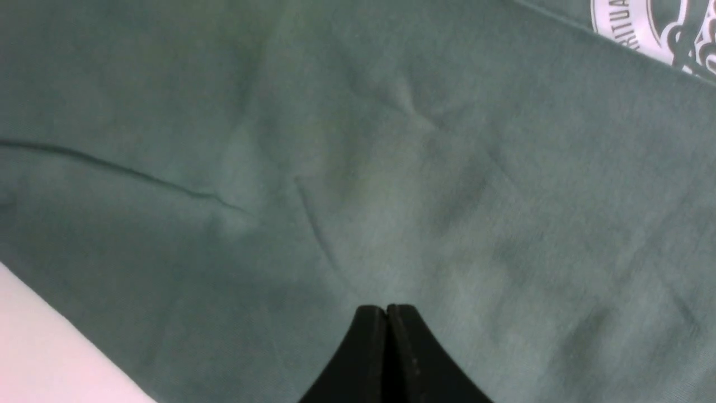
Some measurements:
- Kindly provide the distance between the logo at pixel (654, 28) and the spot at (547, 177). Use m. Return JSON.
- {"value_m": 0.058}
- Quick one: depth of the logo at pixel (654, 28), in m? Return JSON.
- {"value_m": 0.164}
- Report the depth value at the spot at (302, 299). Use m. Return JSON.
- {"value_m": 0.182}
- In this image, is the spot at (127, 28) over 0.15 m away from the camera? Return JSON.
- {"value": true}
- What's the depth to the spot at (623, 267), in m? Return JSON.
- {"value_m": 0.169}
- The spot at (218, 244) is how far from the camera, in m? Return JSON.
- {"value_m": 0.185}
- Guess how far the spot at (325, 276) is from the lens. Use m. Return JSON.
- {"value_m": 0.180}
- Check whether the distance from the camera to the spot at (547, 177) is below 0.1 m. Return JSON.
- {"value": false}
